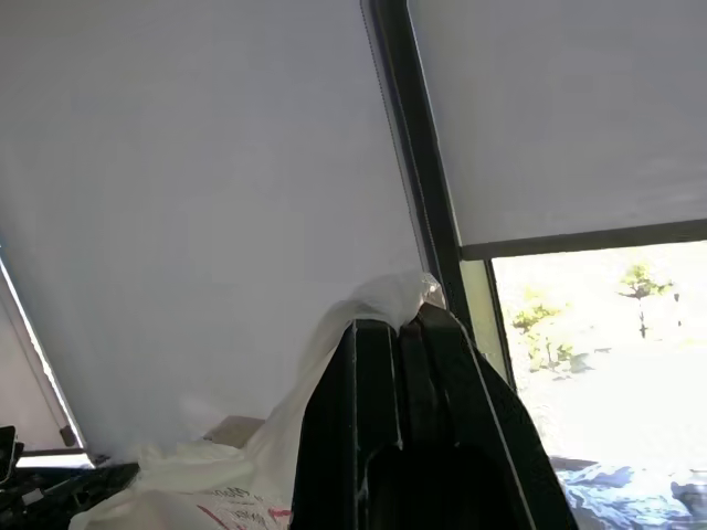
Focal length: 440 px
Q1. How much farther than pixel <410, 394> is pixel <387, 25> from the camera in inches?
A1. approx. 22.3 inches

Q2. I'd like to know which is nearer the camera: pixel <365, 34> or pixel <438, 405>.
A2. pixel <438, 405>

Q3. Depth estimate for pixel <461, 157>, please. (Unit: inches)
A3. approx. 26.7 inches

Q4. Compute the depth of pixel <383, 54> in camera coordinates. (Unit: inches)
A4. approx. 25.9 inches

